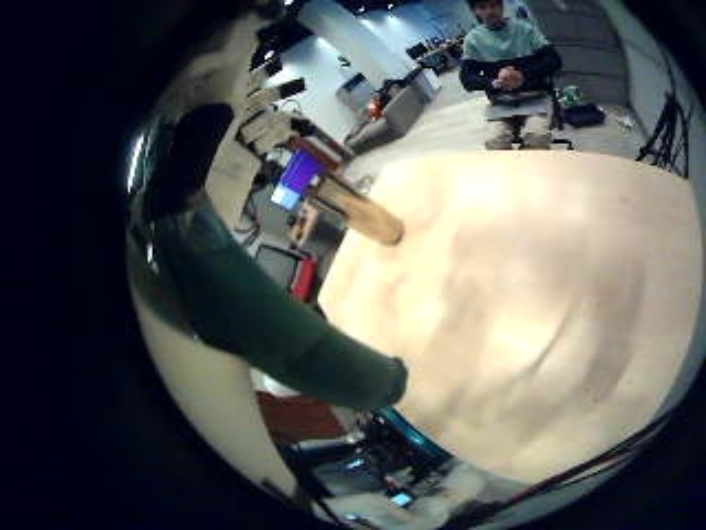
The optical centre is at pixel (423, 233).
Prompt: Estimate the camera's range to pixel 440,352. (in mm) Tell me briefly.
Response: Roughly 306 mm from the viewpoint.

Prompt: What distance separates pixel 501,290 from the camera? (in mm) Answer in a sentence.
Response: Its depth is about 296 mm.

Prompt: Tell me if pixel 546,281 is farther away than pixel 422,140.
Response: Nope.

